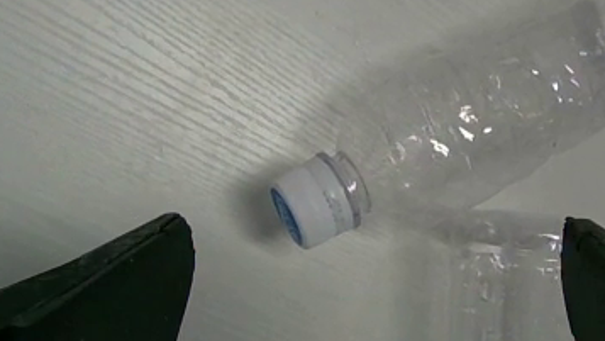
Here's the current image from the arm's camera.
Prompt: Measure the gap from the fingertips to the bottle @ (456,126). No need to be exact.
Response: 0.12 m

